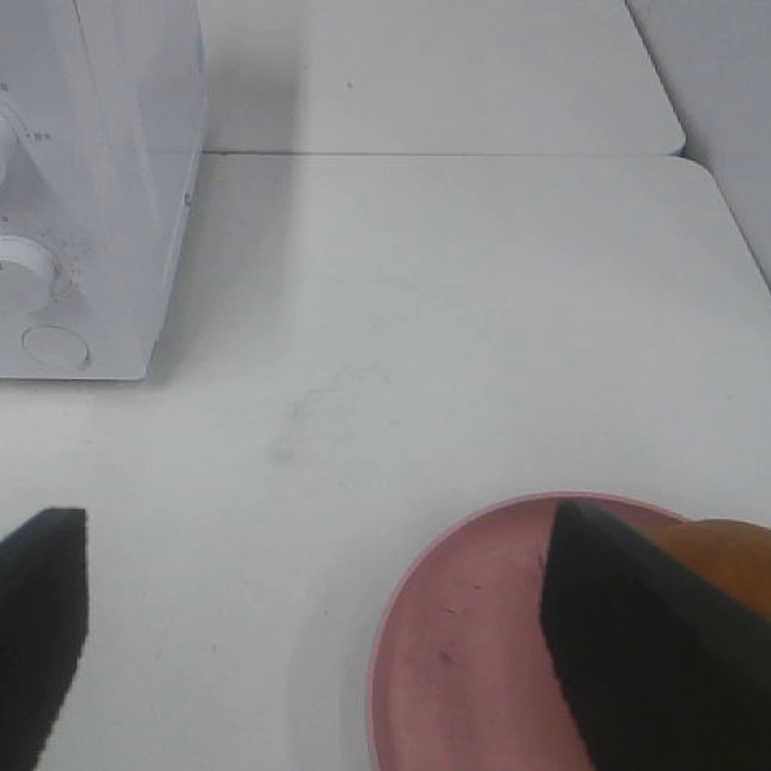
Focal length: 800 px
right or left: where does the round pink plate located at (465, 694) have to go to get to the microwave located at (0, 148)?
left
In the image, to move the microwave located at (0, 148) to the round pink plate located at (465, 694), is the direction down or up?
down
